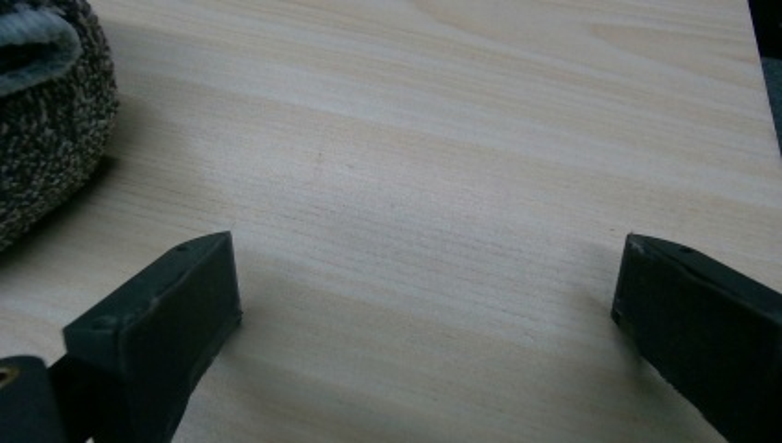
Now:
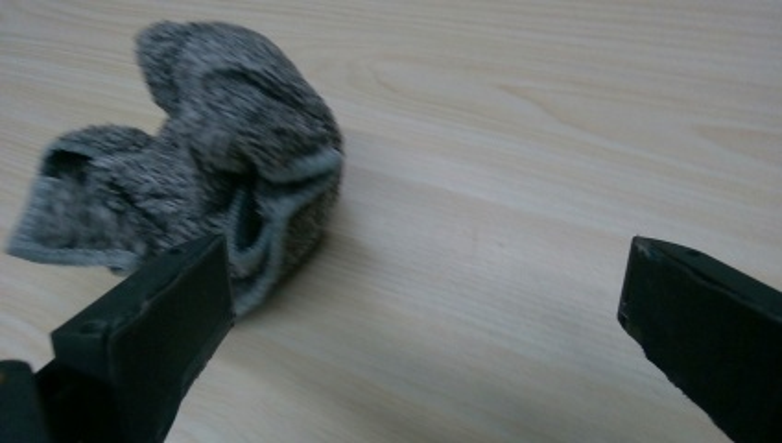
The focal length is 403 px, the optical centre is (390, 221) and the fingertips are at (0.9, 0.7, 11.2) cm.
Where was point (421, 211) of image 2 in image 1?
[252, 130]
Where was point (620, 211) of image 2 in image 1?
[500, 121]
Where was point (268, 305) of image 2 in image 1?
[18, 262]
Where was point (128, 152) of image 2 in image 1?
out of view
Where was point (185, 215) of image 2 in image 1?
out of view
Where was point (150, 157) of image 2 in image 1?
out of view
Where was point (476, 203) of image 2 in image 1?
[324, 118]
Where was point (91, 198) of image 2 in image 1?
out of view
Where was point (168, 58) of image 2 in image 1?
out of view
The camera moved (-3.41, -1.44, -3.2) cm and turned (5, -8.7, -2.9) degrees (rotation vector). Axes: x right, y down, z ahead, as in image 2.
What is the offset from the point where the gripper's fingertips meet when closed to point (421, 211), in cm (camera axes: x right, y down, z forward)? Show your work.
Match in image 1: (252, 130)
Lens distortion: small
With the camera's turn undone = (252, 130) rotated by (-5, 8.7, 2.9) degrees = (323, 164)
Parallax in x = 323 - 421 = -98 px
Pixels from centre = 323 - 390 = -67 px
Depth = (focal length · move right - pixels from centre · move ahead) / parallax = (403 · (-3.41) - (-67) · (-3.2)) / (-98) = (-1374.23 - 214.4) / (-98) = -1588.63 / (-98) = 16.2 cm
Right of the camera = (x - centre x) · depth / focal length = (421 - 390) · 16.2 / 403 = 1.2 cm
Down from the camera = (y - centre y) · depth / focal length = (211 - 221) · 16.2 / 403 = -0.4 cm
From the fingertips = (right, down, depth) - fingertips = (1.2, -0.4, 16.2) - (0.9, 0.7, 11.2) = (0.3, -1.1, 5.0) cm
Between the fingers? no
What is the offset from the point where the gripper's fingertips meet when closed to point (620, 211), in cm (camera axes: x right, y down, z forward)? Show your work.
Match in image 1: (500, 121)
Lens distortion: small
With the camera's turn undone = (500, 121) rotated by (-5, 8.7, 2.9) degrees = (571, 161)
Parallax in y = 161 - 211 = -50 px
Pixels from centre = 161 - 221 = -60 px
Depth = (focal length · move down - pixels from centre · move ahead) / parallax = (403 · (-1.44) - (-60) · (-3.2)) / (-50) = (-580.32 - 192) / (-50) = -772.32 / (-50) = 15.4 cm
Right of the camera = (x - centre x) · depth / focal length = (620 - 390) · 15.4 / 403 = 8.8 cm
Down from the camera = (y - centre y) · depth / focal length = (211 - 221) · 15.4 / 403 = -0.4 cm
From the fingertips = (right, down, depth) - fingertips = (8.8, -0.4, 15.4) - (0.9, 0.7, 11.2) = (7.9, -1.1, 4.2) cm
Between the fingers? no
